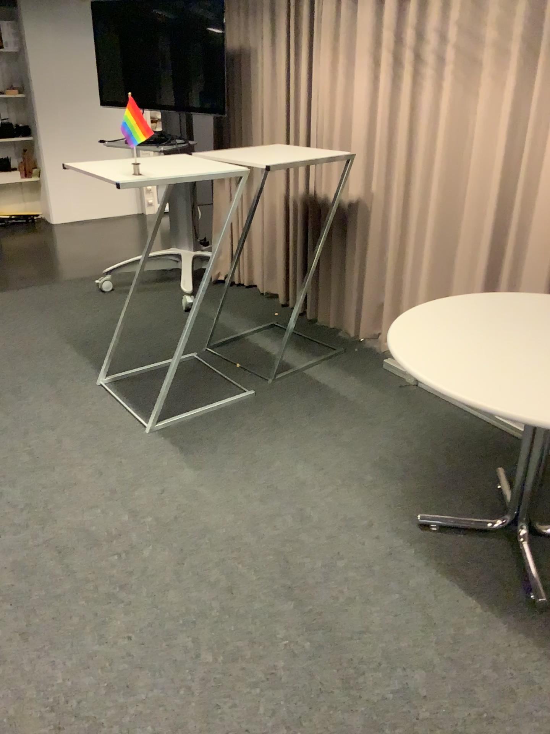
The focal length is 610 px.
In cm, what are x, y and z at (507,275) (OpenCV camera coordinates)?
(104, -37, 272)

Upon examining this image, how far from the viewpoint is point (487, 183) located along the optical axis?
2.74 m

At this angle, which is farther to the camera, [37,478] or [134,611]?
[37,478]

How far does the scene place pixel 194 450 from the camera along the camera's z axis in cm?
262

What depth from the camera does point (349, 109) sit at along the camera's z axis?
3.21 metres

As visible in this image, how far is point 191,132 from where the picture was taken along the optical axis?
13.1 feet

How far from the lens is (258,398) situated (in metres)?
3.02

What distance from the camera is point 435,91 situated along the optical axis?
2787 mm

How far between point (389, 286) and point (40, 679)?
247 cm

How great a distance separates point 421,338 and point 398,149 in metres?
1.50

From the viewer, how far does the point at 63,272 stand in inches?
190

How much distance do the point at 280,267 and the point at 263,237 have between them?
24cm

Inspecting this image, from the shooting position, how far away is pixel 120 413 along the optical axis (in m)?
2.88

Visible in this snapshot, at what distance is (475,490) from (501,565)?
408 millimetres

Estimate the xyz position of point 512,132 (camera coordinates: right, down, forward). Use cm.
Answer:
(99, -94, 253)

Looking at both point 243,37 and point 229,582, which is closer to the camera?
point 229,582

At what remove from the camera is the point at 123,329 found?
3.77 m

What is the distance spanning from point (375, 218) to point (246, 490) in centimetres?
169

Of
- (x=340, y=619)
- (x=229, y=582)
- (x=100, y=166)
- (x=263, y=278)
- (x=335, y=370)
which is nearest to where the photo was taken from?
(x=340, y=619)

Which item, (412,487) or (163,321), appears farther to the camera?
(163,321)

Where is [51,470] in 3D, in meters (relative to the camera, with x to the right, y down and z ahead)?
(-0.90, 0.45, 2.47)

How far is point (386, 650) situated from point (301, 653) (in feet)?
0.79

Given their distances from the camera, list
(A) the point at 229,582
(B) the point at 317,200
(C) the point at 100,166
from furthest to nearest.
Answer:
1. (B) the point at 317,200
2. (C) the point at 100,166
3. (A) the point at 229,582
